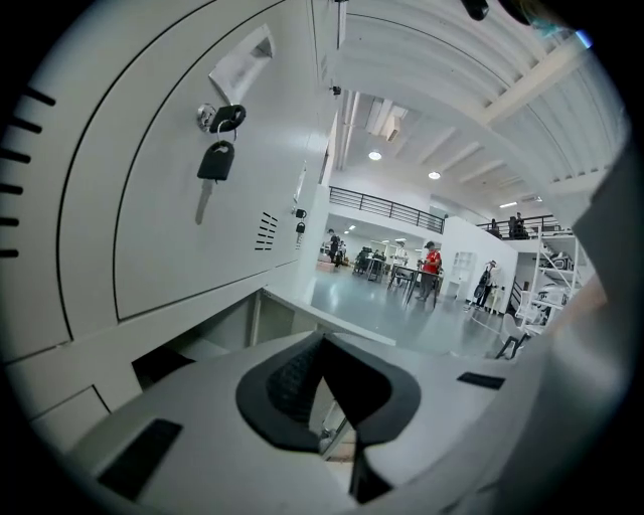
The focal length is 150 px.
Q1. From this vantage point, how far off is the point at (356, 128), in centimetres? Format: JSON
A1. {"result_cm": 399.3}

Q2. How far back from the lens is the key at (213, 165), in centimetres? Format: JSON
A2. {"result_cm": 7.0}

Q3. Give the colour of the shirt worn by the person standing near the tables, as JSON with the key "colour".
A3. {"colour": "red"}

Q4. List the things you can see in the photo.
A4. There are pale lockers, keys, a gripper with black jaws, people, tables, ceiling lights, black railings and a white metal frame.

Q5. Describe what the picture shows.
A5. A fisheye view from a gripper beside pale metal lockers with keys hanging from a lock, looking out over a large, bright indoor space with people, tables and an upper level with railings.

